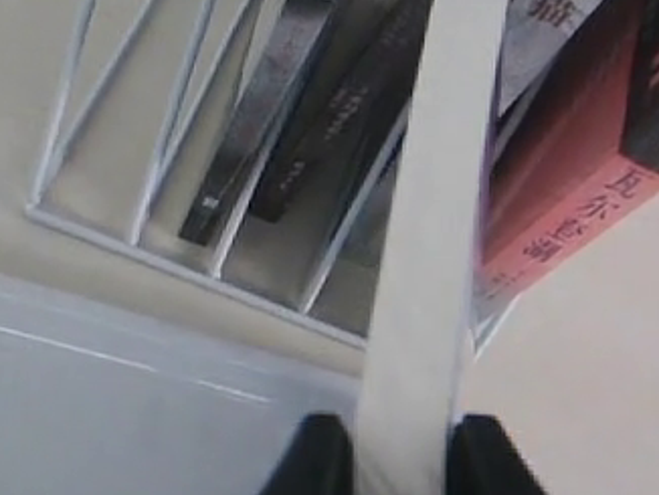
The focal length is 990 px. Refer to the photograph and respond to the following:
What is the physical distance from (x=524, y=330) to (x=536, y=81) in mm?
130

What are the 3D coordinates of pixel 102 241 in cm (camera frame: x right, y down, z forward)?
(-7.6, -0.2, 34.4)

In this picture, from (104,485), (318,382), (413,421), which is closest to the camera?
(413,421)

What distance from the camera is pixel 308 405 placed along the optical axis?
331 millimetres

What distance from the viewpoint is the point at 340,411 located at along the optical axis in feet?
1.086

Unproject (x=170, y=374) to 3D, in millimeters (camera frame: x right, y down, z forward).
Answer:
(-50, 41, 325)

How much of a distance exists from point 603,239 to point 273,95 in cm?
18.8

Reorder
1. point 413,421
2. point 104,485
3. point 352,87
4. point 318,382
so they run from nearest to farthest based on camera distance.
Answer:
point 413,421 < point 352,87 < point 104,485 < point 318,382

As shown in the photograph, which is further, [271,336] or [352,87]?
[271,336]

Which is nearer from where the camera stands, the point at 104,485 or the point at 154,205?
the point at 104,485

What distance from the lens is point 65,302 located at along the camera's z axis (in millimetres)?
326

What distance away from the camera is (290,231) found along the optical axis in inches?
14.41

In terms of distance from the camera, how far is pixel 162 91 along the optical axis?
378 mm

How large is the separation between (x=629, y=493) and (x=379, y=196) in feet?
0.469

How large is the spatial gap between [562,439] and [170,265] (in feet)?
0.501

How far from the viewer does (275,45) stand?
25.1 cm

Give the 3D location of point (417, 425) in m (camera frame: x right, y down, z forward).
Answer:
(0.010, 0.020, 0.110)

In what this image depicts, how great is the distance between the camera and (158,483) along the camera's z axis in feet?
1.012

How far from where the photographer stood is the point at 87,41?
37.9 cm

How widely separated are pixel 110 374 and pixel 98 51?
0.128 meters

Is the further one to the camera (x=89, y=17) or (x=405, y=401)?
(x=89, y=17)

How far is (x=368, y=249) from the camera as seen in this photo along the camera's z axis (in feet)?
1.169
